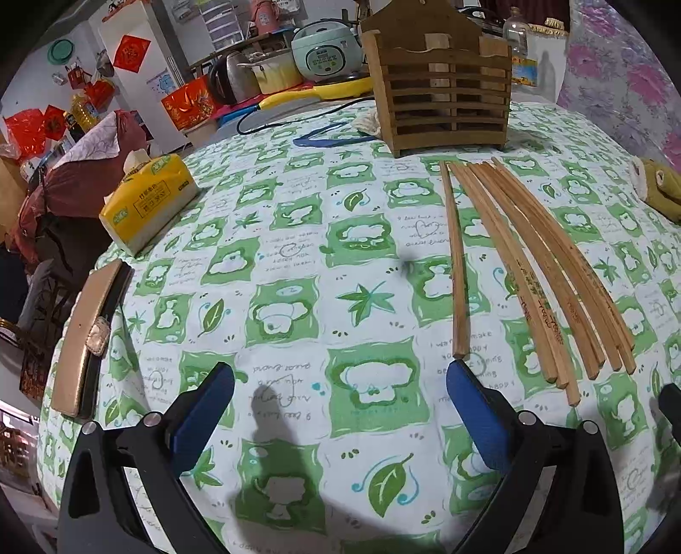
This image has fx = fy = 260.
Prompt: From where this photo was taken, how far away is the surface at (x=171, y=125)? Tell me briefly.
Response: Around 164.2 centimeters.

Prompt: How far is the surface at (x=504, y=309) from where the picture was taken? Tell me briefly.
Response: Roughly 12.4 centimeters from the viewpoint.

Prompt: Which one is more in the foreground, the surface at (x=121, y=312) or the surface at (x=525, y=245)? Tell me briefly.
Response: I'd say the surface at (x=525, y=245).

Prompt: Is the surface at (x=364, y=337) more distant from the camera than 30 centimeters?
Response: no

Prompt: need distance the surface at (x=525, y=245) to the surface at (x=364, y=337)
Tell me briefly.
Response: The distance is about 12.8 centimeters.

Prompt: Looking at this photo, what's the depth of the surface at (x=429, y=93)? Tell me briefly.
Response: 18.7 centimeters.

